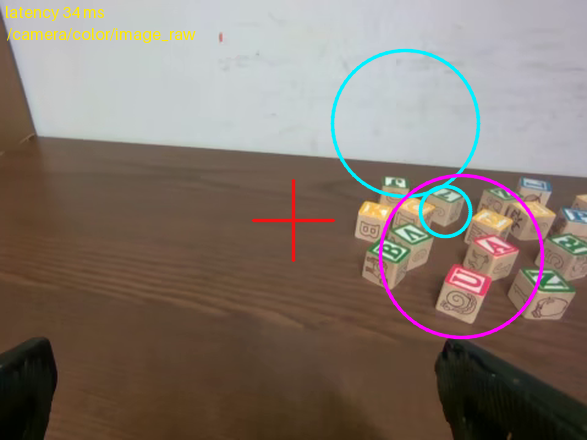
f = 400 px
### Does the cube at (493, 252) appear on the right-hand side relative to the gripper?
Yes

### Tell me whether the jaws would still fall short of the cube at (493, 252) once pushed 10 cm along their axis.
Yes

